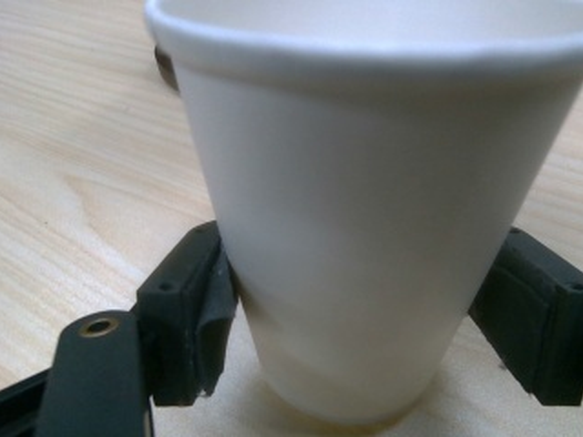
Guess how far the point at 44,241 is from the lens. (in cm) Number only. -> 15.8
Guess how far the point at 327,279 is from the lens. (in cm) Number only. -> 6.0
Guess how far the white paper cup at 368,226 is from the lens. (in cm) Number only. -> 5.2
